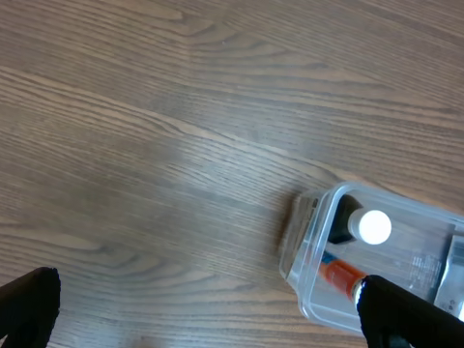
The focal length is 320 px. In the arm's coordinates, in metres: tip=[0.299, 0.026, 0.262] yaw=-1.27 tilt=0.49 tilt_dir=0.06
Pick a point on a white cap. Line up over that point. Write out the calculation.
White cap: pixel (368, 221)
Spot straight below the gripper: (178, 208)
Offset right in the image ~ 0.159 m
Offset up in the image ~ -0.002 m
Image right, in the arm's axes = (cos(yaw), sin(yaw)) = (cos(-1.27), sin(-1.27)) = (0.296, -0.955)
Image up, in the arm's axes = (-sin(yaw), cos(yaw)) = (0.955, 0.296)
Move = offset right * image right + offset up * image up = 0.159 * (0.296, -0.955) + (-0.002) * (0.955, 0.296) = (0.045, -0.152) m
Goal = tip + move = (0.299, 0.026) + (0.045, -0.152) = (0.344, -0.126) m
Distance to move = sqrt(0.045**2 + (-0.152)**2) = 0.159 m
Lined up before the move (within 0.02 m)? 0.159 >= 0.02, so no
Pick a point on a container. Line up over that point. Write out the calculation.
Container: pixel (405, 259)
Spot straight below the gripper: (178, 208)
Offset right in the image ~ 0.286 m
Offset up in the image ~ -0.066 m
Image right, in the arm's axes = (cos(yaw), sin(yaw)) = (cos(-1.27), sin(-1.27)) = (0.296, -0.955)
Image up, in the arm's axes = (-sin(yaw), cos(yaw)) = (0.955, 0.296)
Move = offset right * image right + offset up * image up = 0.286 * (0.296, -0.955) + (-0.066) * (0.955, 0.296) = (0.022, -0.293) m
Goal = tip + move = (0.299, 0.026) + (0.022, -0.293) = (0.321, -0.267) m
Distance to move = sqrt(0.022**2 + (-0.293)**2) = 0.294 m
Lined up before the move (within 0.02 m)? 0.294 >= 0.02, so no
